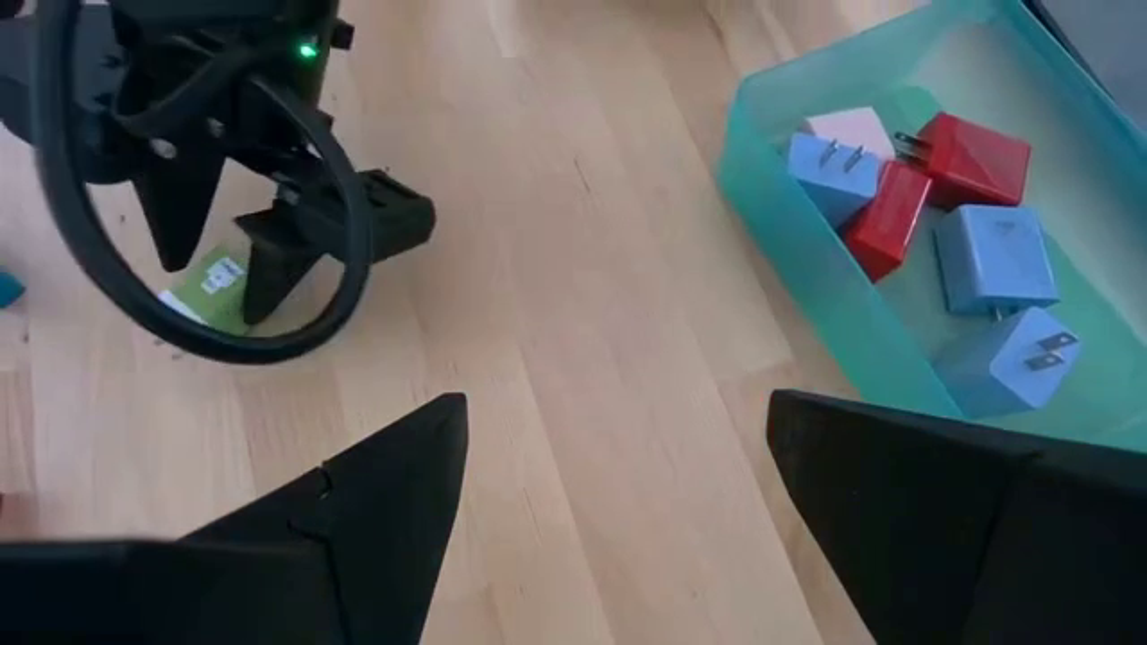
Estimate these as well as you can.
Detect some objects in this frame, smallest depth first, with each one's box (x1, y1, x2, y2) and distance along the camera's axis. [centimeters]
blue plastic object: [936, 308, 1081, 419]; 26.1 cm
blue plastic object: [787, 133, 882, 229]; 28.7 cm
red power adapter: [844, 161, 934, 283]; 28.7 cm
blue plastic object: [936, 206, 1059, 315]; 31.0 cm
red power adapter: [896, 113, 1032, 210]; 32.8 cm
teal plastic bin: [719, 0, 1147, 452]; 34.1 cm

